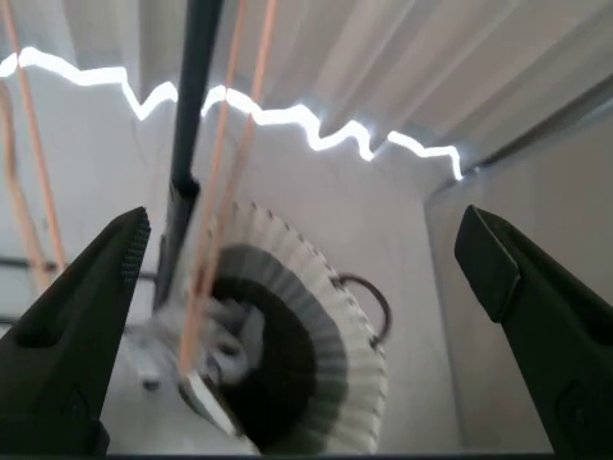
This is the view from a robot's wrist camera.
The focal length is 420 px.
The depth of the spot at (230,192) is 125.2 centimetres.
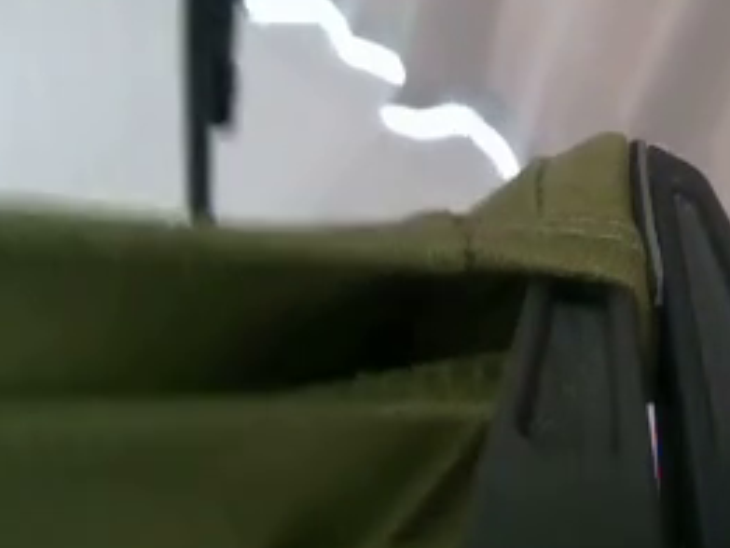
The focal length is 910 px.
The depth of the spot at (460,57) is 152.5 centimetres.
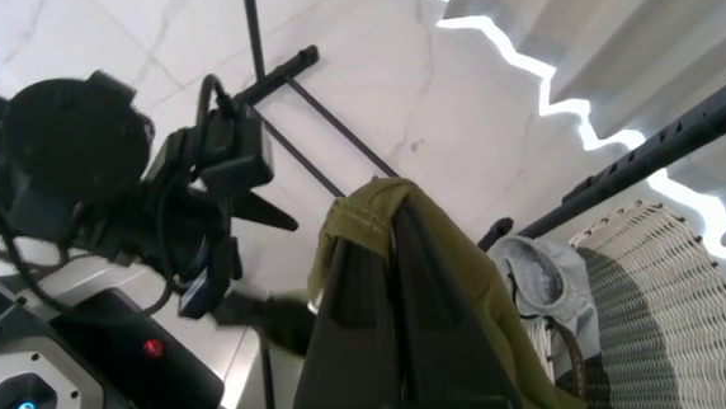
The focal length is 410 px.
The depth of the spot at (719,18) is 88.6 centimetres.
